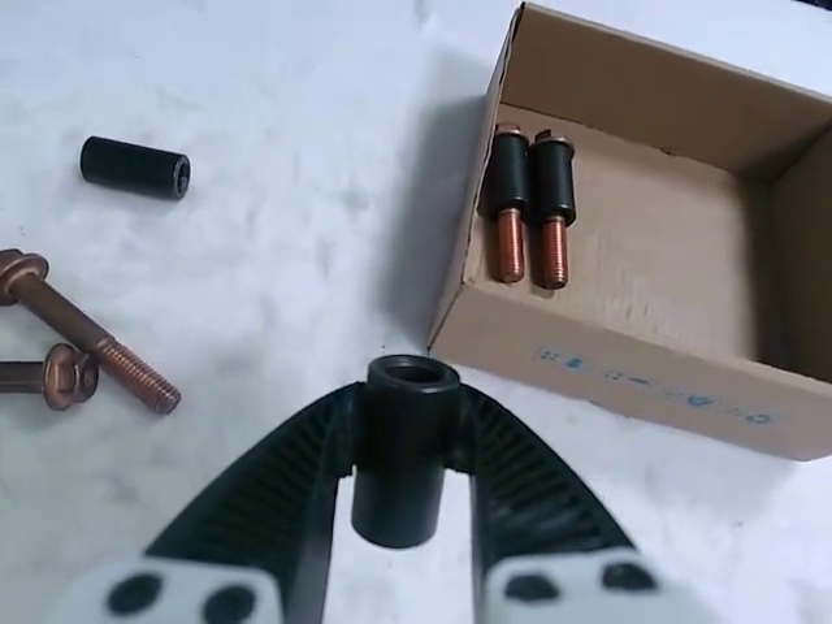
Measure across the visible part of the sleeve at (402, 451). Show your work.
Physical size ≈ 1.9 cm
Edge pixels: (358, 445), (447, 458)
Size in the image = √((447 − 358)² + (458 − 445)²) = 90 px
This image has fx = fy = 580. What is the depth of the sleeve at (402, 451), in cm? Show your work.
Distance from the camera = focal length × physical size ÷ size in the image = 580 × 1.9 ÷ 90 = 12.2 cm
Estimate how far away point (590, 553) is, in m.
0.083
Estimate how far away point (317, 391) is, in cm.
19.8
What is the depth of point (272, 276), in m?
0.215
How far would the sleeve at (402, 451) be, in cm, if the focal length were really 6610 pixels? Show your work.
Distance from the camera = focal length × physical size ÷ size in the image = 6610 × 1.9 ÷ 90 = 139.5 cm
